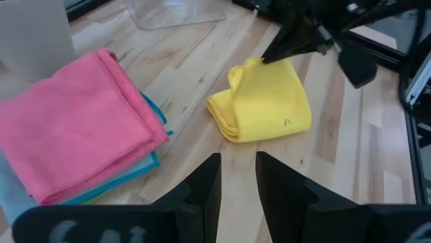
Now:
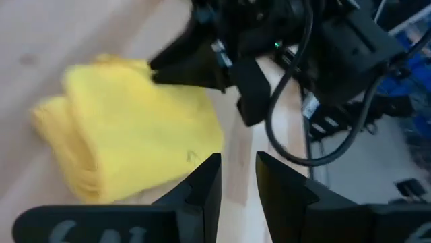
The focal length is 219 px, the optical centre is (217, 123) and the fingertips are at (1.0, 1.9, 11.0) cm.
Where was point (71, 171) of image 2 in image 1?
[223, 128]
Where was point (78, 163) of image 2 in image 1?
[226, 124]
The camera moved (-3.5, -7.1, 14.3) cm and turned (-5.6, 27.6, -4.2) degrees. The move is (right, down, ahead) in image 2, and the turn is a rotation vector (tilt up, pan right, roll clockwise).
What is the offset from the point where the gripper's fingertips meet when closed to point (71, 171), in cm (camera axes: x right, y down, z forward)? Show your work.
In image 1: (223, 128)
Lens distortion: small
Corrected for the turn = (223, 128) rotated by (5.6, -27.6, 4.2) degrees = (110, 102)
Shift in y = 102 − 171 = -69 px
Pixels from centre = 102 − 123 = -21 px
Depth = (focal length × move down − pixels from centre × move ahead) / shift = (219 × (-7.1) − (-21) × 14.3) / (-69) = (-1554.9 − (-300.3)) / (-69) = -1254.6 / (-69) = 18.2 cm
Right of the camera ≈ -12.4 cm
Down from the camera ≈ 4.0 cm
From the fingertips = (right, down, depth) − fingertips = (-12.4, 4.0, 18.2) − (1.0, 1.9, 11.0) = (-13.4, 2.1, 7.2) cm
Between the fingers? no
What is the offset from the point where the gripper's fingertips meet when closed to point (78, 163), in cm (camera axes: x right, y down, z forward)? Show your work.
In image 1: (226, 124)
Lens distortion: small
Corrected for the turn = (226, 124) rotated by (5.6, -27.6, 4.2) degrees = (114, 98)
Shift in y = 98 − 163 = -65 px
Pixels from centre = 98 − 123 = -25 px
Depth = (focal length × move down − pixels from centre × move ahead) / shift = (219 × (-7.1) − (-25) × 14.3) / (-65) = (-1554.9 − (-357.5)) / (-65) = -1197.4 / (-65) = 18.4 cm
Right of the camera ≈ -11.9 cm
Down from the camera ≈ 3.3 cm
From the fingertips = (right, down, depth) − fingertips = (-11.9, 3.3, 18.4) − (1.0, 1.9, 11.0) = (-12.9, 1.4, 7.4) cm
Between the fingers? no
